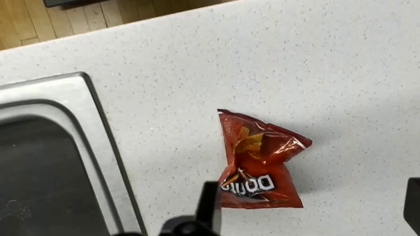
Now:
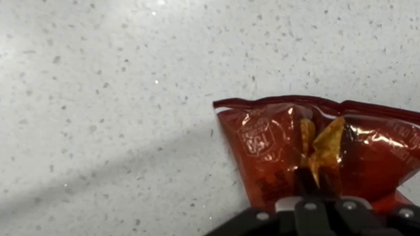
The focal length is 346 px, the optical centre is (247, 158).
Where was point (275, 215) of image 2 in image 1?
on the gripper
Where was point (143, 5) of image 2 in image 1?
[191, 62]
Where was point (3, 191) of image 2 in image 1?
[129, 127]
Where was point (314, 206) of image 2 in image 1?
on the gripper
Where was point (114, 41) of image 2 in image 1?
[178, 75]
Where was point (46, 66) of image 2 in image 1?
[151, 82]
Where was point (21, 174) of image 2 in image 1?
[137, 122]
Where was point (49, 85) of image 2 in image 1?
[151, 90]
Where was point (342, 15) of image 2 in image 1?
[282, 73]
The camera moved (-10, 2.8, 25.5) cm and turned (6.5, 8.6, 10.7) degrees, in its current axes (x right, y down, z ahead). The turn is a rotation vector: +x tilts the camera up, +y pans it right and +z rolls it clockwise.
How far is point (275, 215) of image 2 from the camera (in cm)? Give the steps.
In image 1: it moves with the camera, so can't triangulate
Depth ~ 12.3 cm
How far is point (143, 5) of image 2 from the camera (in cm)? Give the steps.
In image 1: (191, 62)
Lens distortion: small
Corrected for the turn = (191, 62) rotated by (-6.5, -8.6, -10.7) degrees = (124, 117)
Disparity in y = 117 - 5 = 112 px
Pixels from centre = 117 - 158 = -41 px
Depth = (focal length * move down - pixels from centre * move ahead) / disparity = (346 * 2.8 - (-41) * 25.5) / 112 = (968.8 - (-1045.5)) / 112 = 2014.3 / 112 = 18.0 cm
